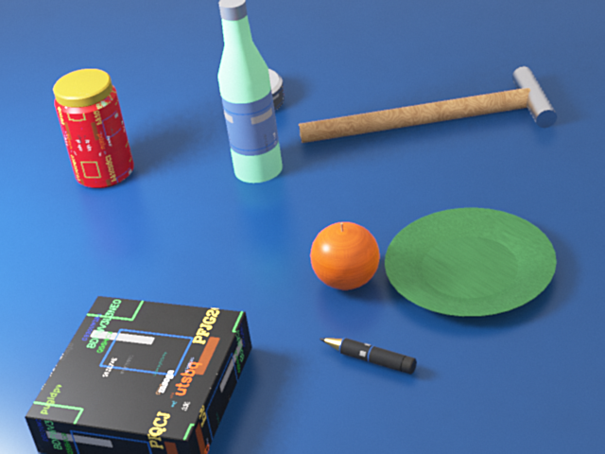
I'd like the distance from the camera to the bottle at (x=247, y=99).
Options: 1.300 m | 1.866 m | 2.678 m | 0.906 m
1.300 m
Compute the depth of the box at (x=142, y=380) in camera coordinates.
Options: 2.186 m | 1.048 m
1.048 m
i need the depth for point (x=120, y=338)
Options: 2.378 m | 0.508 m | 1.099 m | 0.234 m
1.099 m
